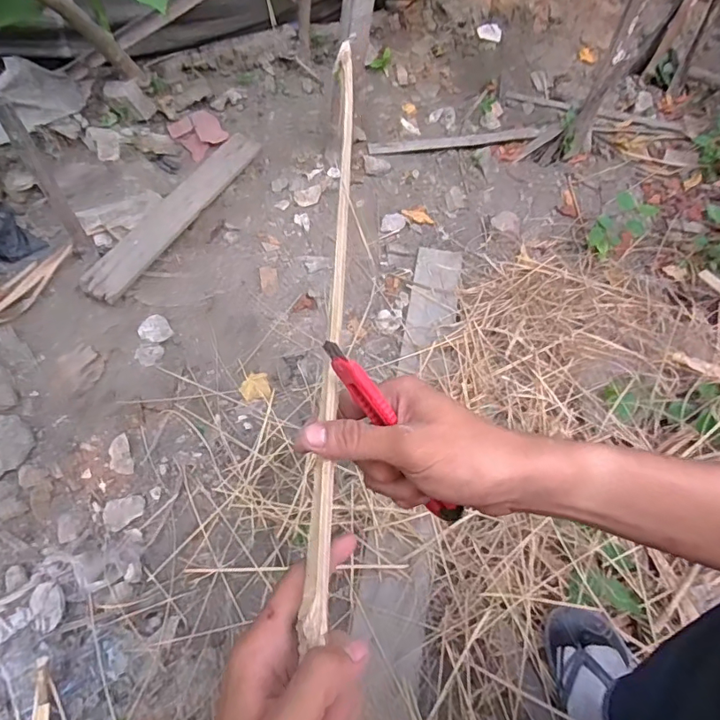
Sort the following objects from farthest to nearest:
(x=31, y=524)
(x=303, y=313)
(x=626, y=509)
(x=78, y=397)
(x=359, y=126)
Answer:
(x=359, y=126)
(x=303, y=313)
(x=78, y=397)
(x=31, y=524)
(x=626, y=509)

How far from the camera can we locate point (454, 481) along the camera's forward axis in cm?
27.2

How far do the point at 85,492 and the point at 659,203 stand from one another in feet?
4.882

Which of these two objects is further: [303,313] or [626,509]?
[303,313]

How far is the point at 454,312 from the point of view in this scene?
1083 millimetres

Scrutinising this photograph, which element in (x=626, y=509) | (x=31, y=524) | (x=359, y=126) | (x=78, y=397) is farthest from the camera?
(x=359, y=126)

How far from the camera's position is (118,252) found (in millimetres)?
1076

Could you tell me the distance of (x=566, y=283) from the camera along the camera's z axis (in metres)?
1.101

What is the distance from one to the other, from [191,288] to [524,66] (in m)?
1.221

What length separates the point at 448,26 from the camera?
1.475 metres

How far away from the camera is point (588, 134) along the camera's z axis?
1349 mm

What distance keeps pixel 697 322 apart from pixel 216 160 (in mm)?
1162

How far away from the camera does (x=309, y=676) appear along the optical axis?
0.229m

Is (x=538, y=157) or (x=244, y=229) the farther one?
(x=538, y=157)

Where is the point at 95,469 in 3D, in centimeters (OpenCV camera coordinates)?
(-47.6, 19.7, 89.6)

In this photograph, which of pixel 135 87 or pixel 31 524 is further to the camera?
pixel 135 87

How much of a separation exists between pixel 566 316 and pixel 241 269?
71.0 centimetres

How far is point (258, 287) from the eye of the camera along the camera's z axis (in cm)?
109.9

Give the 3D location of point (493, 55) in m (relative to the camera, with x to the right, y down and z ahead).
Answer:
(0.407, -0.931, 1.519)

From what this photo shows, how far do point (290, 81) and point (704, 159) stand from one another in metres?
1.135

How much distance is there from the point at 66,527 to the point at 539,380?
0.870 metres

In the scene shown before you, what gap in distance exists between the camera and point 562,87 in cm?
148.0

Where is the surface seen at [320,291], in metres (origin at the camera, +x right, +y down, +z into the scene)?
(-0.089, -0.154, 1.121)
